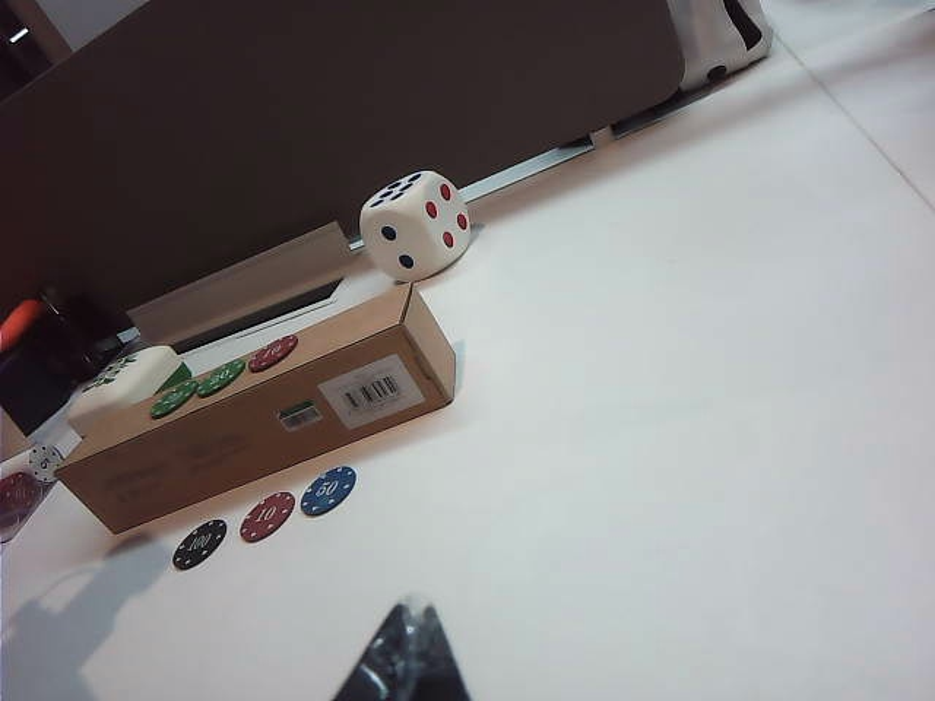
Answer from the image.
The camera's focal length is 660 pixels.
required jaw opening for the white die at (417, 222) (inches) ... 4.3
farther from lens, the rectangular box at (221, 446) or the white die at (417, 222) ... white die
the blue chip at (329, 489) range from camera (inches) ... 16.4
